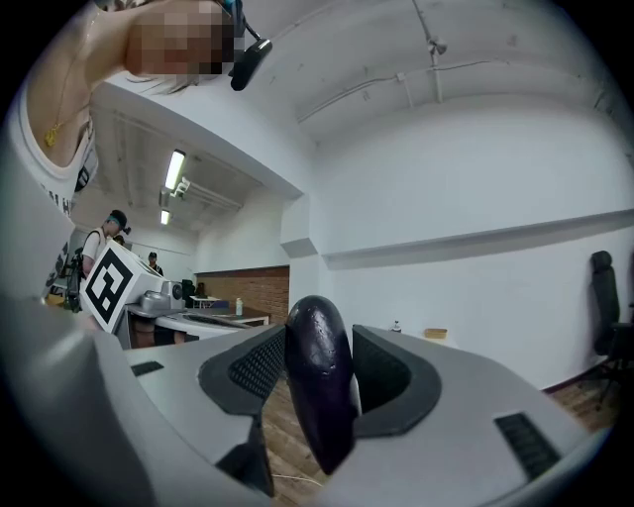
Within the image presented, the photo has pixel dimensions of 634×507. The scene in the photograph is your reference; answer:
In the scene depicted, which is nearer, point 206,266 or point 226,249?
point 226,249

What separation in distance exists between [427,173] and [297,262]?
1592 mm

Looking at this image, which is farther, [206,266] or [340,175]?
[206,266]

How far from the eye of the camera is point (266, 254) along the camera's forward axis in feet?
7.21

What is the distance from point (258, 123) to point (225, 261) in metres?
2.93

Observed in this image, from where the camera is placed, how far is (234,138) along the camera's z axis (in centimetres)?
95.8

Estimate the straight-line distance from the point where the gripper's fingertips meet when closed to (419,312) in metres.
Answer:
1.35

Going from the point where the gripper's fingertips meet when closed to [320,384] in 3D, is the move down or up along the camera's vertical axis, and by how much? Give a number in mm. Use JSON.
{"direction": "down", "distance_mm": 38}

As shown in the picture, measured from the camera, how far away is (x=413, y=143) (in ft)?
3.82

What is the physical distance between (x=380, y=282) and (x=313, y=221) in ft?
2.95

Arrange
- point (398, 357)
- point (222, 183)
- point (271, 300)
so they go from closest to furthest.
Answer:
point (398, 357) → point (271, 300) → point (222, 183)

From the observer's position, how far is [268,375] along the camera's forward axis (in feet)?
0.26

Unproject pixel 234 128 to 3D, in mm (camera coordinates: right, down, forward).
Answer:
(-731, -1060, 950)

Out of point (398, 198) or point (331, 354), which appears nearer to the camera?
point (331, 354)

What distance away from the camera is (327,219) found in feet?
5.22

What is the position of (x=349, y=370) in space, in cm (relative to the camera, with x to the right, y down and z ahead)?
(2.2, 8.9, 9.3)

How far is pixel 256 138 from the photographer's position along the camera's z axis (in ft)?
3.74

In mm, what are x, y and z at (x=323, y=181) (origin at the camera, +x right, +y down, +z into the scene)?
(43, -868, 1735)

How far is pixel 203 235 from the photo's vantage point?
4.87 meters

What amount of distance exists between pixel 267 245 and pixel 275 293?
0.75m

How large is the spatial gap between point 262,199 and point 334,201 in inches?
67.06

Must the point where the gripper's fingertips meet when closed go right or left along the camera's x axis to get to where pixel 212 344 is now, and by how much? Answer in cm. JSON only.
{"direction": "left", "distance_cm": 5.2}

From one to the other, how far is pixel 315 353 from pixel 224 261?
12.414ft

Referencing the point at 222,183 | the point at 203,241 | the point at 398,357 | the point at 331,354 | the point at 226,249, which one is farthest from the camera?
the point at 203,241

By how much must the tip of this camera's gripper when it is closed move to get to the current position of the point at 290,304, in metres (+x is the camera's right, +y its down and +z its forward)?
(-0.327, 0.549, 1.533)

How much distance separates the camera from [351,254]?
1528 millimetres

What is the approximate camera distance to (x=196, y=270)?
4720 mm
